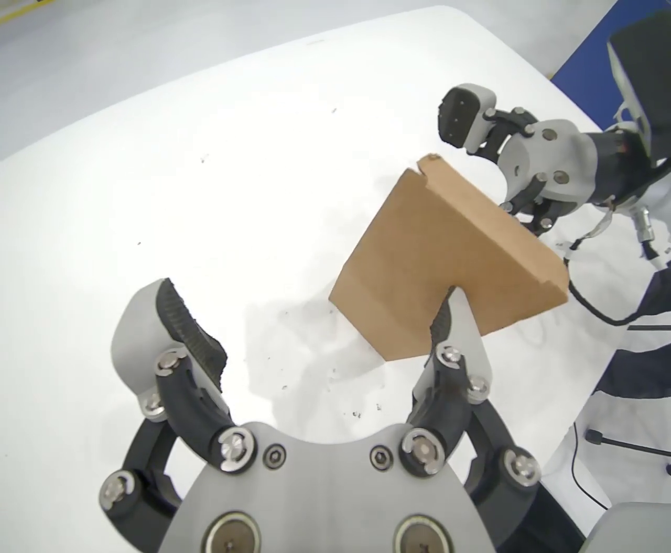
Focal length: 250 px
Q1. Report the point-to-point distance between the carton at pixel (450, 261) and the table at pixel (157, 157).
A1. 30.6 centimetres

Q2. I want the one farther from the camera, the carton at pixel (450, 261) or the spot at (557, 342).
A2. The spot at (557, 342)

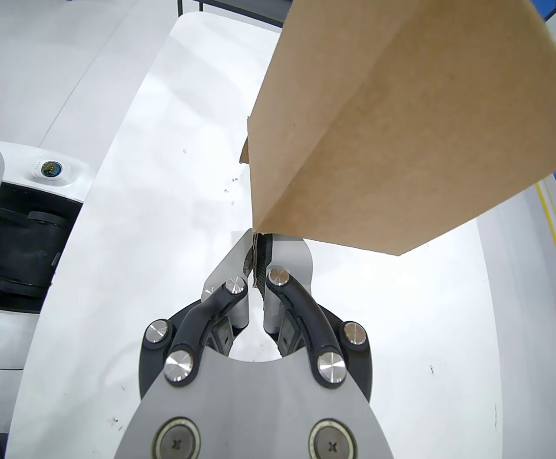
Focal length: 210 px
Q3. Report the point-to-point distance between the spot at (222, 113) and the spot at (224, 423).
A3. 34.4 centimetres

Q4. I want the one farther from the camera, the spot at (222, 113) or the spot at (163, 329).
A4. The spot at (222, 113)

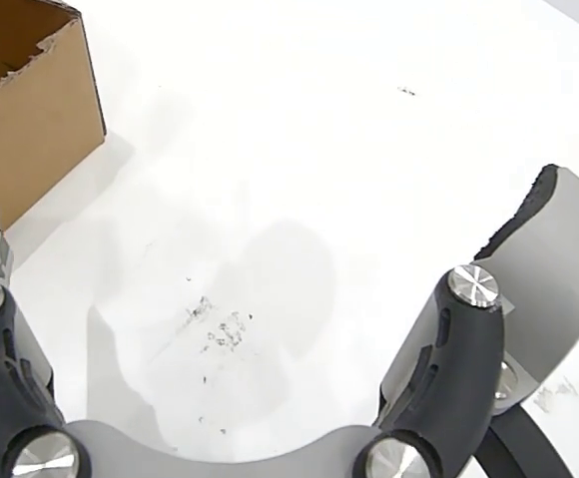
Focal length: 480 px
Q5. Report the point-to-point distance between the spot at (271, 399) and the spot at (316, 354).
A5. 2.5 centimetres

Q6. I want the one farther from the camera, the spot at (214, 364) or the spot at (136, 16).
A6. The spot at (136, 16)

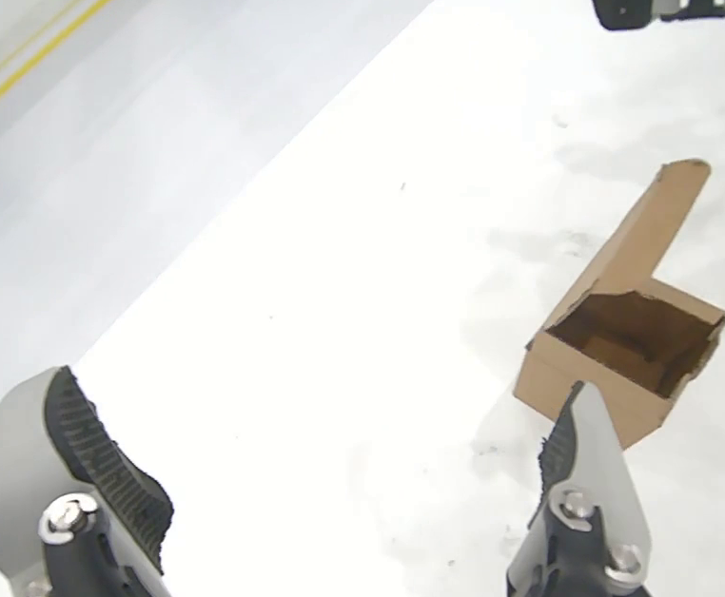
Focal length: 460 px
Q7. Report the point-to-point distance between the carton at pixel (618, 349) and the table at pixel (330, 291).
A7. 23.3 centimetres

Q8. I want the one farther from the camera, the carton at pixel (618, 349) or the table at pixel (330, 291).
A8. The table

